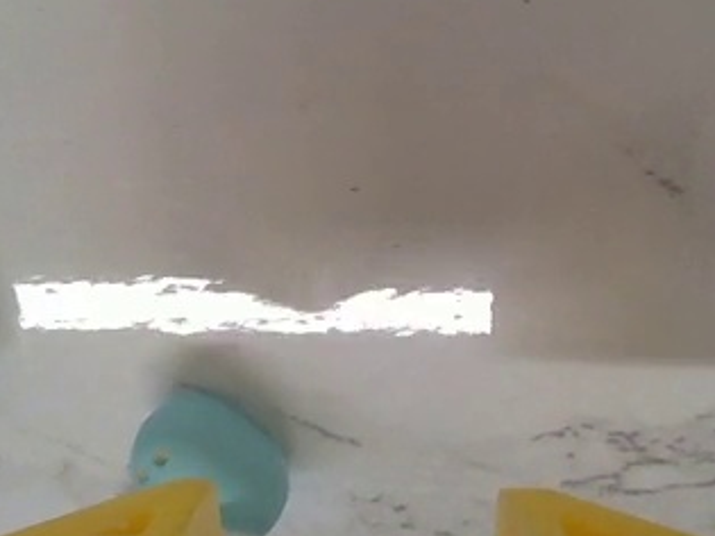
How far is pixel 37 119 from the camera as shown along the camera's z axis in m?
0.106

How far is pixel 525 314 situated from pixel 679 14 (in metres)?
0.039

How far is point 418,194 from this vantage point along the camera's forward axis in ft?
0.342

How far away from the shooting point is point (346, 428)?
12.1cm

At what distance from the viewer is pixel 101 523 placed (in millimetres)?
82

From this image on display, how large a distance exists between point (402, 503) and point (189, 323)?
0.038 m

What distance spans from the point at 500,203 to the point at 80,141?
51 millimetres

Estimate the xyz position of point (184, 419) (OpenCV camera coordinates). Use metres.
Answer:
(-0.022, 0.019, 0.118)

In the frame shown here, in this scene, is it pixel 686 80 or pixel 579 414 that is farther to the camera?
pixel 579 414

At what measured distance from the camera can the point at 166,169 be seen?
0.107 m

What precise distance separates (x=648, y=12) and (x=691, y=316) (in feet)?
0.121

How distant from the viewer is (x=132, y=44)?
0.100 meters

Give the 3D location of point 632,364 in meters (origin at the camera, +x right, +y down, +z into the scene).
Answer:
(0.033, 0.012, 0.111)

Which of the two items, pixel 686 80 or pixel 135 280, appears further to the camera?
pixel 135 280

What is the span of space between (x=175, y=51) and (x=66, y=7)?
0.013m

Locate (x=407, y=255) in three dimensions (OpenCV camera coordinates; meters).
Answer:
(0.006, -0.002, 0.108)

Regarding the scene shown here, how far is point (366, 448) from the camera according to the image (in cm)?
12.2

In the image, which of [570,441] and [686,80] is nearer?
[686,80]

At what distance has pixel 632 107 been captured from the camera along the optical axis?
0.096 metres

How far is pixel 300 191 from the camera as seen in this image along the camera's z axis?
106 mm

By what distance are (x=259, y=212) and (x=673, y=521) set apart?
2.66 inches
